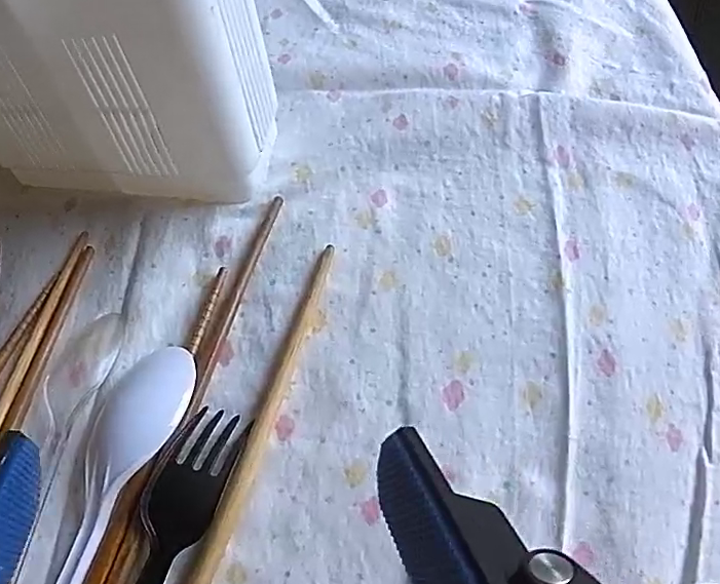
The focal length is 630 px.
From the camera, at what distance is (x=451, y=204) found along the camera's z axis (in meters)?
0.262

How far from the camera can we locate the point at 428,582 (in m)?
0.092

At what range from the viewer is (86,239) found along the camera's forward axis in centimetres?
26.4

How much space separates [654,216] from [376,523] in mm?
172

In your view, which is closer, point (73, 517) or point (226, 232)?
point (73, 517)

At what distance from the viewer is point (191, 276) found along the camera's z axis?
25.1cm

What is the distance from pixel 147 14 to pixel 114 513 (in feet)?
0.555

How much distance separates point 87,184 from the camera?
0.893 feet

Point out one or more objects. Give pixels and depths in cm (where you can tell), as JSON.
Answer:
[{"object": "floral cloth", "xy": [513, 249], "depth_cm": 24.9}, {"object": "white slotted utensil holder", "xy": [92, 22], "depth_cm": 18.1}, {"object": "pale chopstick", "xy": [215, 536], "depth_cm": 19.4}, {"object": "white spoon", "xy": [101, 516], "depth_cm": 19.6}, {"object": "clear spoon", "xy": [71, 391]}]

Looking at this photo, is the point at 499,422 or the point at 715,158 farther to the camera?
the point at 715,158

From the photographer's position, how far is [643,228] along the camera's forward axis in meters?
0.252

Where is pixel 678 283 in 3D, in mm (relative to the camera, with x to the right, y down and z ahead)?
(132, -3, 237)

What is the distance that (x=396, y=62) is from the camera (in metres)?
0.303

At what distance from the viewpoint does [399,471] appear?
0.109 m

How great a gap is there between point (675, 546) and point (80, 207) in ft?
0.936

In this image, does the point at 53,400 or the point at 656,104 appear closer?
the point at 53,400

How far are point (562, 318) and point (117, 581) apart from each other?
18.4 centimetres

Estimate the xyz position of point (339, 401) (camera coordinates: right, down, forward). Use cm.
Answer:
(-0.7, 3.8, 22.1)
